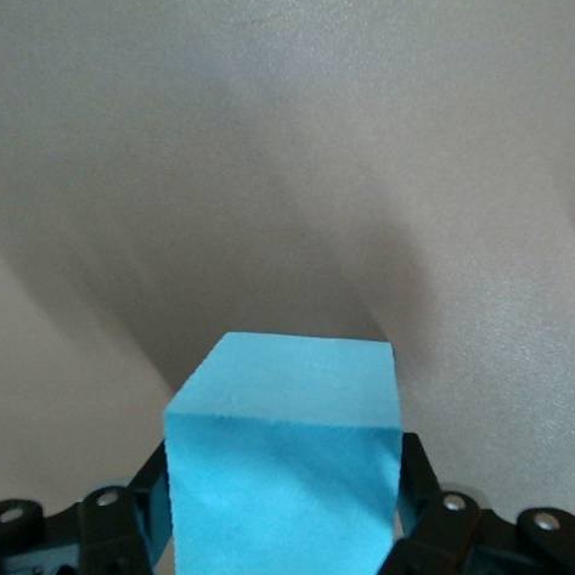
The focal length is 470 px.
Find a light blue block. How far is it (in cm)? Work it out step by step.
Location: (283, 426)
Opposite edges: (167, 454), (399, 454)
Apparent span = 399 - 167 = 232 px
Real span ≈ 5.8 cm
Depth = focal length · real span / apparent span = 470 · 5.8 / 232 = 11.8 cm
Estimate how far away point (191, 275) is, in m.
0.17
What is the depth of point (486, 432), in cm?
17.7
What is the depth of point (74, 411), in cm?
19.2
